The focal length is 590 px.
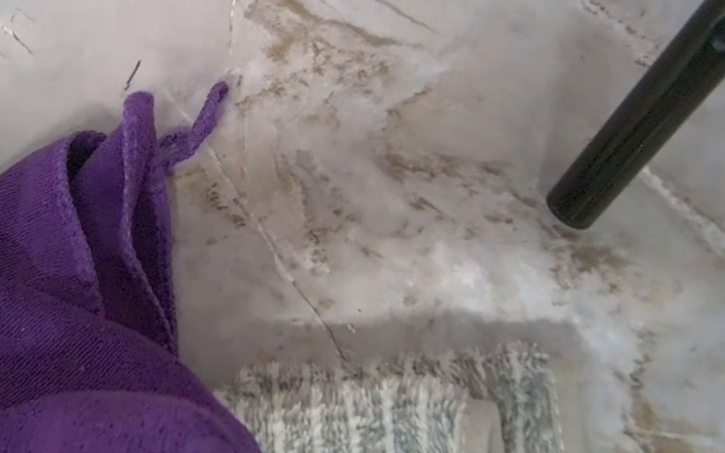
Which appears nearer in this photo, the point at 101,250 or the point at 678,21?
the point at 101,250

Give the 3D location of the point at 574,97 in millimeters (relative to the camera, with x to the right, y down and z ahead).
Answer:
(73, -45, 229)

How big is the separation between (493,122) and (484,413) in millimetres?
95

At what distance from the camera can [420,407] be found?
0.633ft

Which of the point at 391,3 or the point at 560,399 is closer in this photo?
the point at 560,399

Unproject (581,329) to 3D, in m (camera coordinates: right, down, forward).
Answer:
(0.070, 0.030, 0.223)

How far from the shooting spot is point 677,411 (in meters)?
0.22

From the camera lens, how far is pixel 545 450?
20.3 centimetres

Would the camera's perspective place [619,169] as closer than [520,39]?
Yes

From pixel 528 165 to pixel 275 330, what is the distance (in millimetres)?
106

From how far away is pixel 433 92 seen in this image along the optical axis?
8.94 inches

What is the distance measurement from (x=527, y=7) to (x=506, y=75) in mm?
26

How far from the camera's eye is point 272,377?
0.21 metres

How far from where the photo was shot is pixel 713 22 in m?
0.17

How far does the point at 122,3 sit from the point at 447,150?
14.2cm

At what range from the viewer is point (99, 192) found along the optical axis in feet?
0.67

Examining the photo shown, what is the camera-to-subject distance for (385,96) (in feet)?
0.74

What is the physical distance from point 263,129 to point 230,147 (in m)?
0.01

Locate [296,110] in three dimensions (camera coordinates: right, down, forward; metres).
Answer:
(-0.027, -0.042, 0.225)

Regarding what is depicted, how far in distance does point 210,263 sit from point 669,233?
15.9cm

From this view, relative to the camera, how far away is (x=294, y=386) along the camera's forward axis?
7.91 inches
